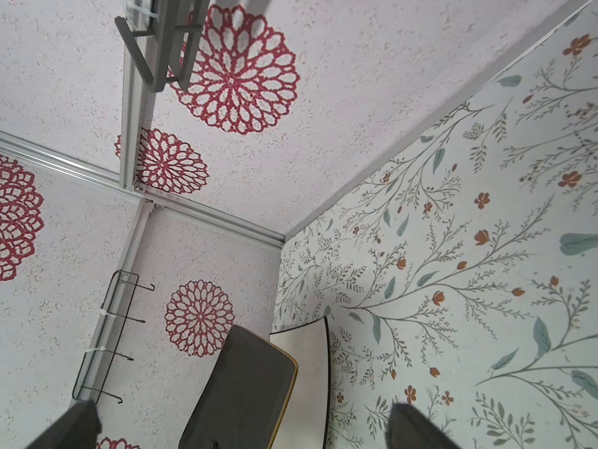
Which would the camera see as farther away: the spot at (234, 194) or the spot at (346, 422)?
spot at (234, 194)
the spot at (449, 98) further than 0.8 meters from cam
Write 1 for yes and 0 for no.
0
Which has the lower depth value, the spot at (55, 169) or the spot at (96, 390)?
spot at (96, 390)
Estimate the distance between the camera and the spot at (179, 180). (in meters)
0.710
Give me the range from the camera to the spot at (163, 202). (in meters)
0.750
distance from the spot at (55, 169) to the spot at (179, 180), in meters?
0.293
